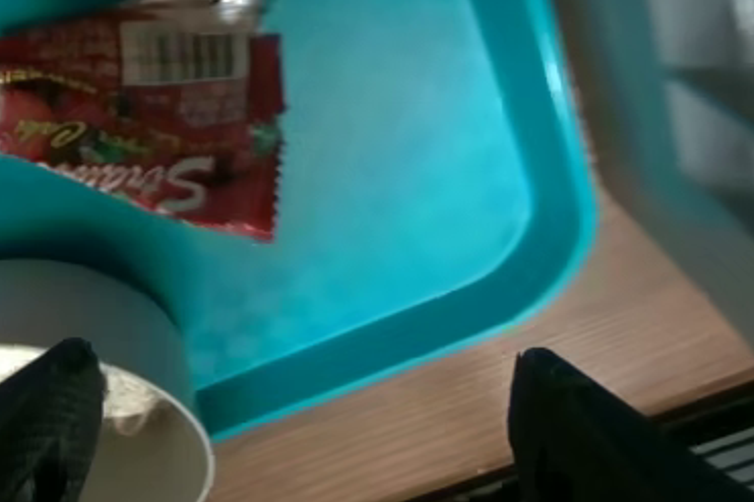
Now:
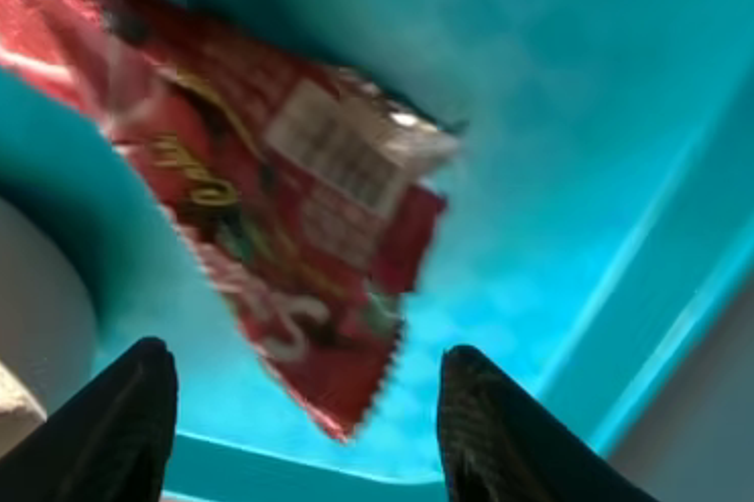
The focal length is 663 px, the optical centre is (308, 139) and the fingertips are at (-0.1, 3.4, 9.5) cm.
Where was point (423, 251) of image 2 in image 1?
[280, 77]
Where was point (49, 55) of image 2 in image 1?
out of view
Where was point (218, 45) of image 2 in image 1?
[48, 45]
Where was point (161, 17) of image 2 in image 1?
out of view
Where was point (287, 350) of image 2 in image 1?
[187, 201]
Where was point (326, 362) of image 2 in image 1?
[229, 194]
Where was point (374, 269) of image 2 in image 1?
[251, 114]
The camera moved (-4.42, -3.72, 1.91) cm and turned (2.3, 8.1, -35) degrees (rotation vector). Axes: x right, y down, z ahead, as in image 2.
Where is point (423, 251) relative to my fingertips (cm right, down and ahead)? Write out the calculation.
In image 1: (280, 77)
Lens distortion: small
Without the rotation = (280, 77) rotated by (-2.3, -8.1, 35) degrees = (224, 69)
Shift in x = 224 - 423 = -199 px
Pixels from centre = 224 - 308 = -84 px
Depth = (focal length · move right - pixels from centre · move ahead) / shift = (663 · (-4.42) - (-84) · 1.91) / (-199) = (-2930.46 - (-160.44)) / (-199) = -2770.02 / (-199) = 13.9 cm
Right of the camera = (x - centre x) · depth / focal length = (423 - 308) · 13.9 / 663 = 2.4 cm
Down from the camera = (y - centre y) · depth / focal length = (251 - 139) · 13.9 / 663 = 2.3 cm
From the fingertips = (right, down, depth) - fingertips = (2.4, 2.3, 13.9) - (-0.1, 3.4, 9.5) = (2.5, -1.1, 4.4) cm
If I closed now, would that point be between the fingertips? no
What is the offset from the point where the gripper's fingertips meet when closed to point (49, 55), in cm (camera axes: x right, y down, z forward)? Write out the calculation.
In image 1: out of view, so can't triangulate
Depth by eye ≈ 11.5 cm
Right of the camera = (x - centre x) · depth / focal length = (49 - 308) · 11.5 / 663 = -4.5 cm
Down from the camera = (y - centre y) · depth / focal length = (55 - 139) · 11.5 / 663 = -1.5 cm
From the fingertips = (right, down, depth) - fingertips = (-4.5, -1.5, 11.5) - (-0.1, 3.4, 9.5) = (-4.4, -4.9, 2.0) cm
If I closed now, would that point be between the fingertips? no
